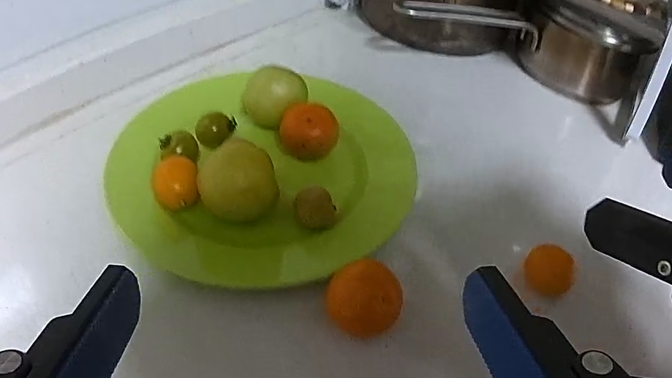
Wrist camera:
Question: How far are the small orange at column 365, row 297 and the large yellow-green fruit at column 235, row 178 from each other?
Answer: 10.2 centimetres

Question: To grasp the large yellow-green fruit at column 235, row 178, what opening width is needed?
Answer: 4.7 centimetres

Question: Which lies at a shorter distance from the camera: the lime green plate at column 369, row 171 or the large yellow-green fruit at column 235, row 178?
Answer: The large yellow-green fruit

